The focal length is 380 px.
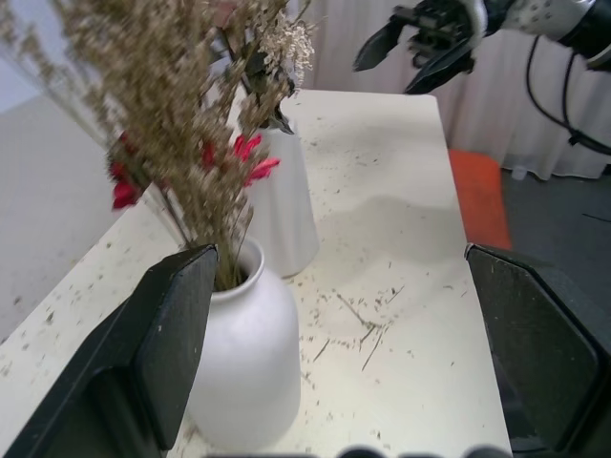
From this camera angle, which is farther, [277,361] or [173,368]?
[277,361]

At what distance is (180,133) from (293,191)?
180 mm

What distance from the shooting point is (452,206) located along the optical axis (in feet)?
1.47

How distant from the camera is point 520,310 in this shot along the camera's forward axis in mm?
80

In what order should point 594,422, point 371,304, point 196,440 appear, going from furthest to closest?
point 371,304
point 196,440
point 594,422

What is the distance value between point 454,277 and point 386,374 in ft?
0.42

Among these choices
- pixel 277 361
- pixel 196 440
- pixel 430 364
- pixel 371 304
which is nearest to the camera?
pixel 277 361

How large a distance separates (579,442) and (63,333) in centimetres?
36.0

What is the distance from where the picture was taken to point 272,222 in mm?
318

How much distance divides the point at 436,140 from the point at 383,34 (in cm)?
25.3

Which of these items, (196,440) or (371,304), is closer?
(196,440)

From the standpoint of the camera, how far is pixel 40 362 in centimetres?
29.6

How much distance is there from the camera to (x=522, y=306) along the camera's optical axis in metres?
0.08

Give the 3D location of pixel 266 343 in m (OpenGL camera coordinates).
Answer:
(-0.019, -0.056, -0.188)

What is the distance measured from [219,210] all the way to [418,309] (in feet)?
0.76

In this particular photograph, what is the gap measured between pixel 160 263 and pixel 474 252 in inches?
3.18

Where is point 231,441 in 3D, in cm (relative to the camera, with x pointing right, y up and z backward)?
(-4.5, -13.0, -22.9)

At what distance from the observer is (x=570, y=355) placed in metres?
0.07

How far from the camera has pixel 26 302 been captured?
0.34 meters

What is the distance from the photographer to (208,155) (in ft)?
0.47

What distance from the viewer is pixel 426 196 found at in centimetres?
46.6

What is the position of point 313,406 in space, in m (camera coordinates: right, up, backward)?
(0.006, -0.125, -0.266)

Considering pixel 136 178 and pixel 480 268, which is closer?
pixel 480 268
